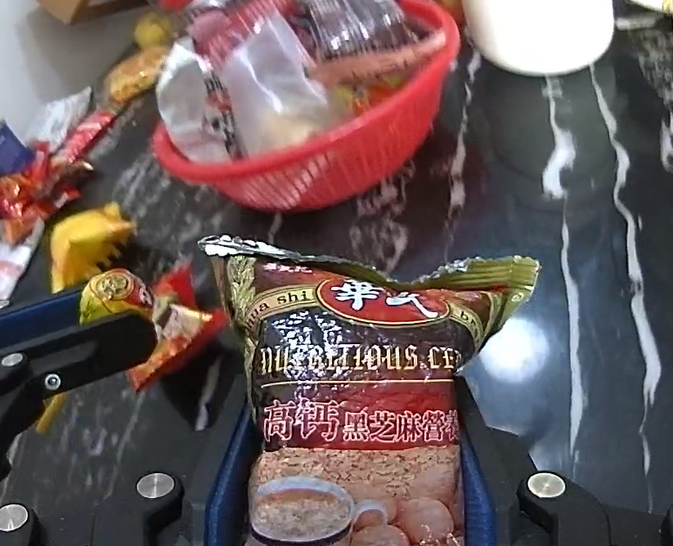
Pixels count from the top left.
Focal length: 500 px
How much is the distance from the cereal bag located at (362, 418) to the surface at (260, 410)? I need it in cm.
2.0 cm
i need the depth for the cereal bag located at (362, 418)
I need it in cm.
8.6 cm
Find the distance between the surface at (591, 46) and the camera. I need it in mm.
247 mm
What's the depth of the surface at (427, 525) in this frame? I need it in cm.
8.2 cm
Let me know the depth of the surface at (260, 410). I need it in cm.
9.2 cm
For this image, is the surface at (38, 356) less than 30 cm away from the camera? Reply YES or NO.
YES
